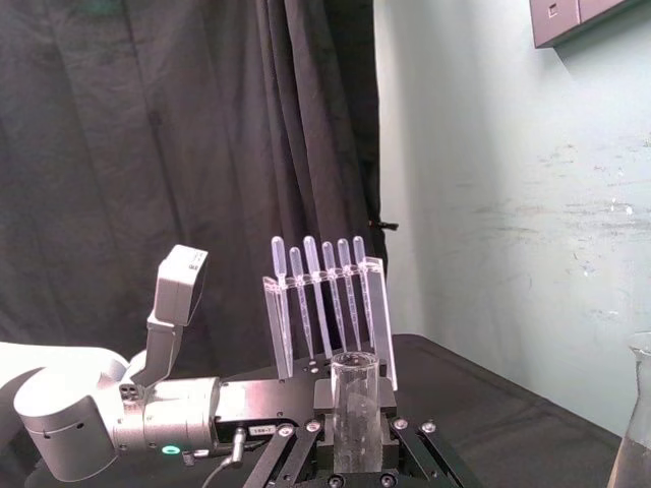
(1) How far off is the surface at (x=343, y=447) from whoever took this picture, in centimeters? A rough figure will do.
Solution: About 14 cm
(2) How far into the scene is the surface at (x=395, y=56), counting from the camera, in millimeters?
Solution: About 1202 mm
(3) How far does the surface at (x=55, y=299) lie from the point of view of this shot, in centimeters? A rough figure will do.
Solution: About 114 cm
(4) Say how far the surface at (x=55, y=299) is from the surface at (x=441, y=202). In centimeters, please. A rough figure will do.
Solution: About 113 cm
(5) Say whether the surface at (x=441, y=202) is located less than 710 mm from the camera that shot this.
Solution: No
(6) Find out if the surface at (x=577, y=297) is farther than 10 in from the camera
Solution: Yes
